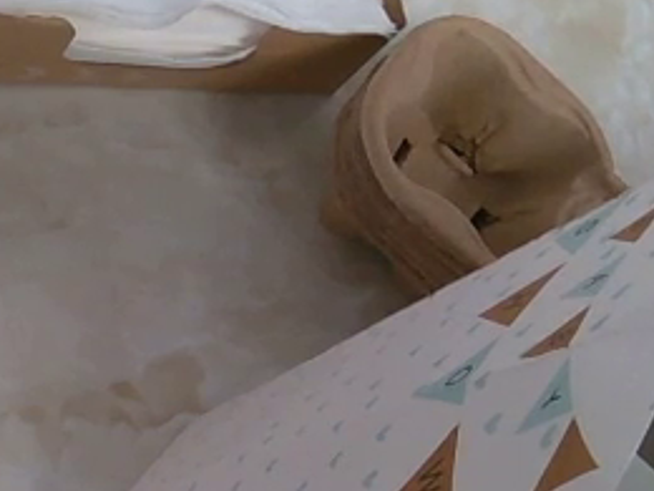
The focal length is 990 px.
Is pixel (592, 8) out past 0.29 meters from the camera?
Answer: yes
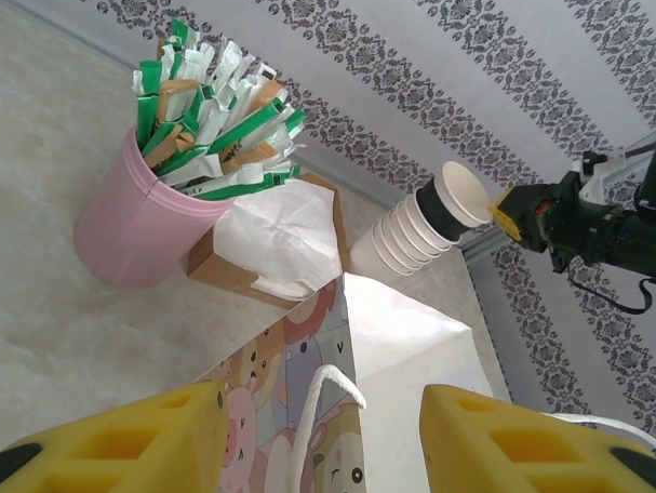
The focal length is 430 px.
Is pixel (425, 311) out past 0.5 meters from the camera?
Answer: no
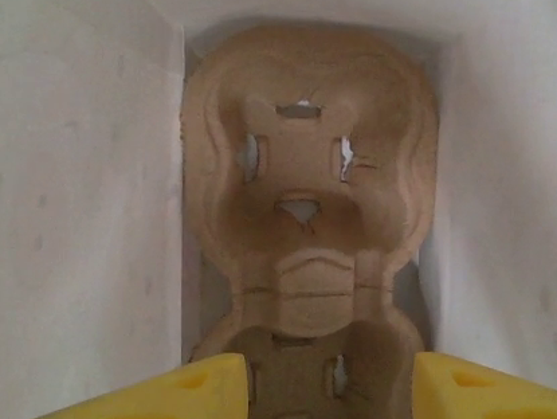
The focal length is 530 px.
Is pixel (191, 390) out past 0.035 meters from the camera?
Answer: yes
